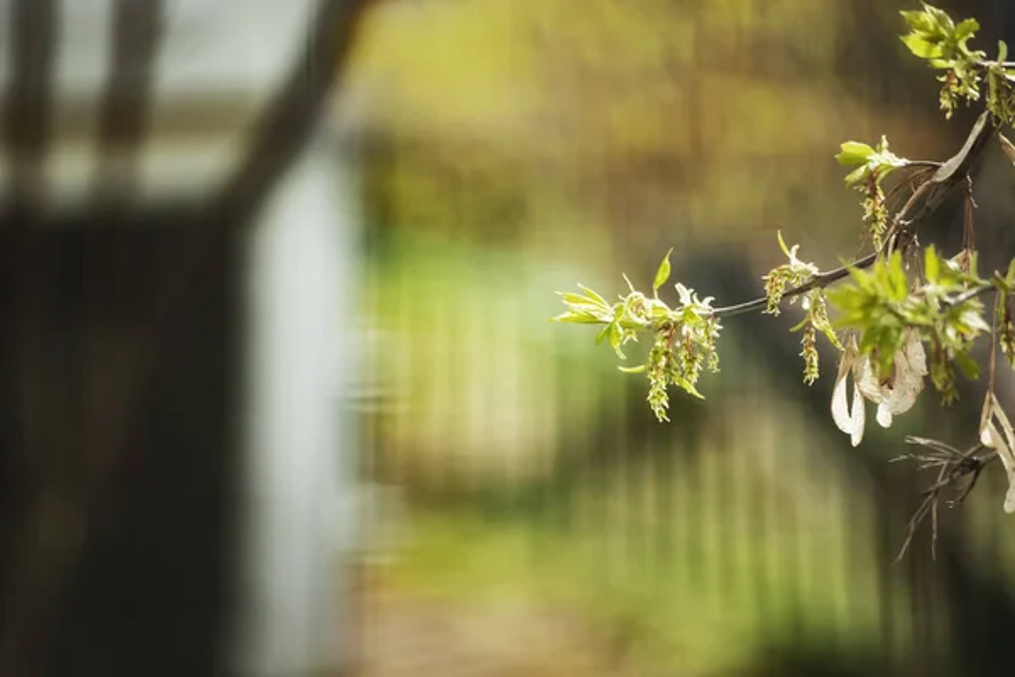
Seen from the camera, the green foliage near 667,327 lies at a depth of 46.2 cm.
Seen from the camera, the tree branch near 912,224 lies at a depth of 44.7 cm.
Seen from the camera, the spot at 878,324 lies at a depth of 37.4 cm.
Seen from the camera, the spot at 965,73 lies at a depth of 41.6 cm.
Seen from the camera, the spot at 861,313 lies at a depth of 37.8 cm.
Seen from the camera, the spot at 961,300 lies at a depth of 38.0 cm.
